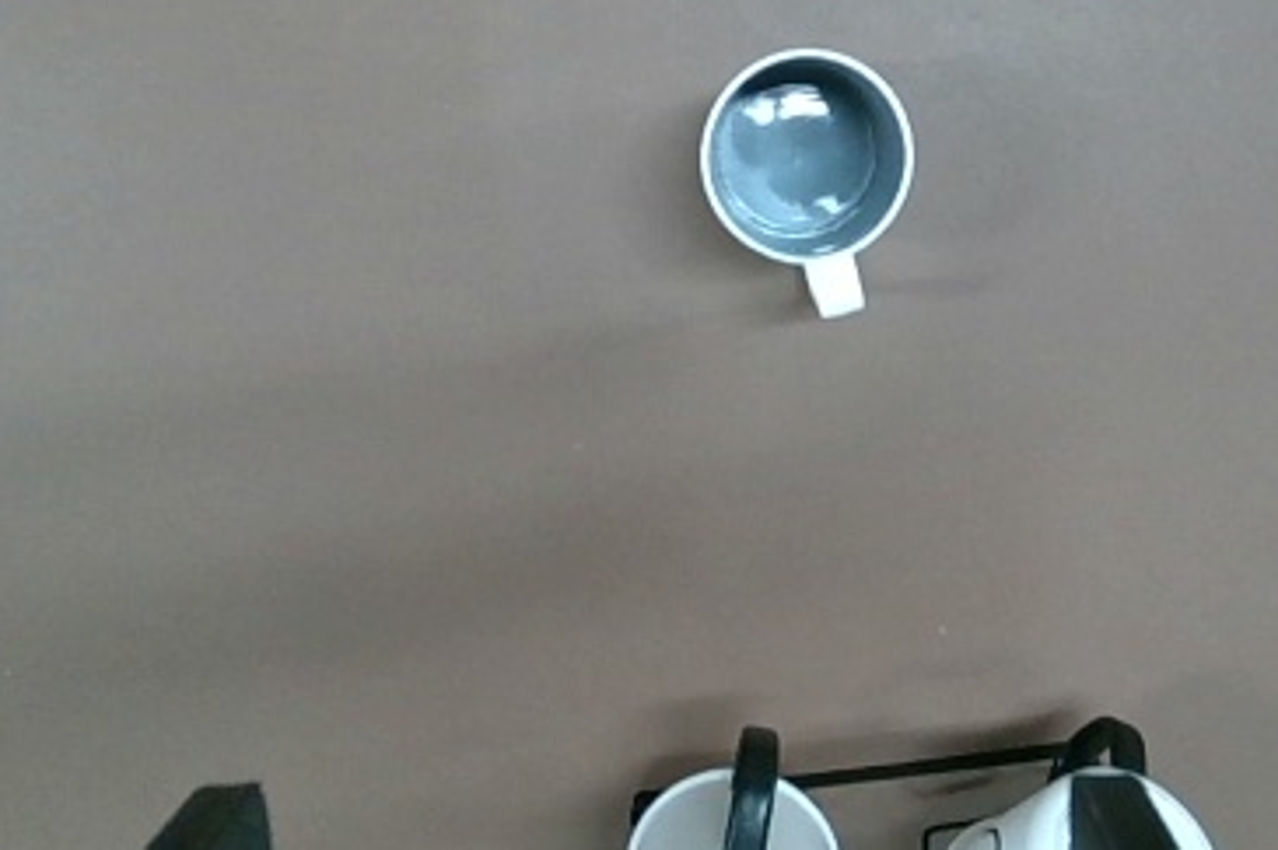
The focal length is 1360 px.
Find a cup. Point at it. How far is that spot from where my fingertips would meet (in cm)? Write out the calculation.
Where the fingertips would meet: pixel (672, 802), depth ≈ 16.4 cm
Cup: pixel (803, 148), depth ≈ 59.1 cm
Forward = object depth - fingertip depth = 59.1 - 16.4 = 42.7 cm
Right of the fingertips ≈ 2.9 cm
Down from the fingertips ≈ -13.0 cm
Straight-line distance = √(forward² + right² + down²) = √(42.7² + 2.9² + (-13.0)²) = 44.7 cm
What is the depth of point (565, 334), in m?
0.622
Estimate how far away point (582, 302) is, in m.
0.621
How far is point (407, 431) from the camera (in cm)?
62.9
